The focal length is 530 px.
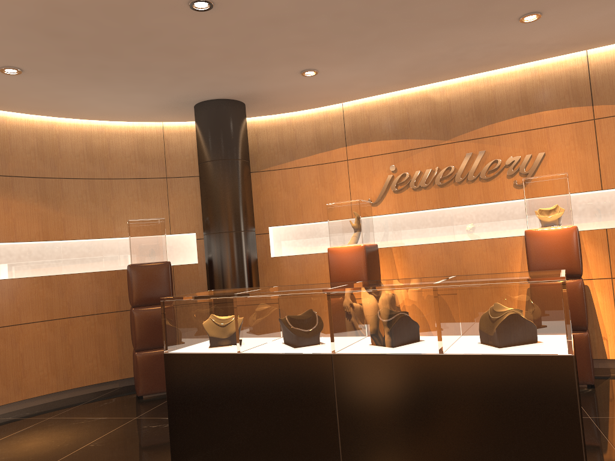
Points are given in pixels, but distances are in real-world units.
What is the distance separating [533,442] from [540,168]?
3.90 m

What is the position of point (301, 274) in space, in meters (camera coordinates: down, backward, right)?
(0.57, -6.96, -0.08)

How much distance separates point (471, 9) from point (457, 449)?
11.1ft

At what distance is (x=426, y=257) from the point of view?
6.34 m

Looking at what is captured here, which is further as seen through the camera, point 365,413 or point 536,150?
point 536,150

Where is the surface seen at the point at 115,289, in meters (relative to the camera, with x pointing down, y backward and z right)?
(0.73, -6.61, -2.39)

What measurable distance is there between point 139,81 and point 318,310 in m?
3.45

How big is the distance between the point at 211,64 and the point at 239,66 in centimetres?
28

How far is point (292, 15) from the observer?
417cm

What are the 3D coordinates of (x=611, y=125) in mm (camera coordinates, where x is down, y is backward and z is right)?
(-1084, -5507, 3145)

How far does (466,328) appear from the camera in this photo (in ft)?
9.01

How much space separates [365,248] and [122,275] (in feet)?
10.1

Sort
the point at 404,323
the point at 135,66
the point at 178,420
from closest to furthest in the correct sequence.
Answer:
the point at 404,323 < the point at 178,420 < the point at 135,66

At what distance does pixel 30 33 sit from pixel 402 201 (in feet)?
13.8

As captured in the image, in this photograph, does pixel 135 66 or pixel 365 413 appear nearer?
pixel 365 413

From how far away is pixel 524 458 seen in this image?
2.61m

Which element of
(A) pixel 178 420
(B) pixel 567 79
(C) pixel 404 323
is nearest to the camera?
(C) pixel 404 323

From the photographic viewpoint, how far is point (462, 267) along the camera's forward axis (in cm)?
615

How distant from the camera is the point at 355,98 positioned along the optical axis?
658 centimetres

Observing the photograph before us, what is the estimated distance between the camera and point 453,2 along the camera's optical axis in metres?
4.17

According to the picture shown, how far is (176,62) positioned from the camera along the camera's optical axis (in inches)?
194

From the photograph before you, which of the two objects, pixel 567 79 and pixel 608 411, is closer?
pixel 608 411

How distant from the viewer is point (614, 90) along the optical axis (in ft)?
18.0
